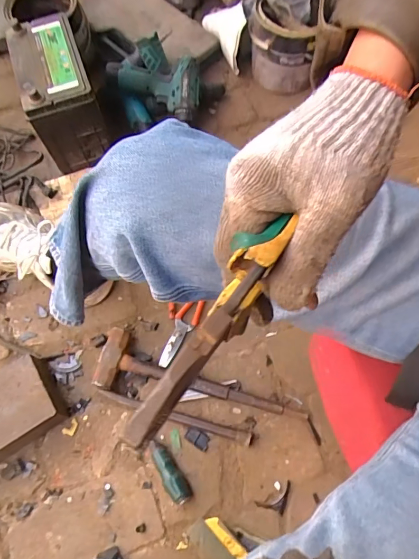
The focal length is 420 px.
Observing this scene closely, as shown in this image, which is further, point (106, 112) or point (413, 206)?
point (106, 112)

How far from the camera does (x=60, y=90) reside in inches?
26.16

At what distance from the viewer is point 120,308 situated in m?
0.75

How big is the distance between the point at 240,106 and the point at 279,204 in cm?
74.4

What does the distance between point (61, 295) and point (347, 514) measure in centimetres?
38.6

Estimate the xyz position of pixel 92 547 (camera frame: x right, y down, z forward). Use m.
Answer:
(-0.176, 0.404, 0.631)

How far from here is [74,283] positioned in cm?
48.6

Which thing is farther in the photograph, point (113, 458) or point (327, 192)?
point (113, 458)

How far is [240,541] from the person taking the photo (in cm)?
61.9

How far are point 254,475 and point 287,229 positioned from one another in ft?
1.84

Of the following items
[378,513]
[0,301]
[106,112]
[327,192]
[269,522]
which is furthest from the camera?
[106,112]

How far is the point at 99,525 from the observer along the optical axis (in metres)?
0.64

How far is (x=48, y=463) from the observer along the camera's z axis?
0.67 m

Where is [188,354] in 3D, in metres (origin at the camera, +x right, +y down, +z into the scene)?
(-0.009, 0.033, 0.187)

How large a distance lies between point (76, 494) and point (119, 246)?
0.48m

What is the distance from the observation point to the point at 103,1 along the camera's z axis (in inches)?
34.29

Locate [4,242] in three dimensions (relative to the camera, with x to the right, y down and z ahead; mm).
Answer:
(-321, -58, 651)

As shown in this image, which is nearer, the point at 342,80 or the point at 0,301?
the point at 342,80

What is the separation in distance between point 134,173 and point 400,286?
0.26m

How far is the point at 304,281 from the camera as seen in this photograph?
0.685 ft

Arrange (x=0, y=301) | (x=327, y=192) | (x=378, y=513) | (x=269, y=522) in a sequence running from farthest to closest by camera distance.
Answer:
(x=0, y=301) → (x=269, y=522) → (x=378, y=513) → (x=327, y=192)

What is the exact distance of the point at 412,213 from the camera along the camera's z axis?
38.4 centimetres

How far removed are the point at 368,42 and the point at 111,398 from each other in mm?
624
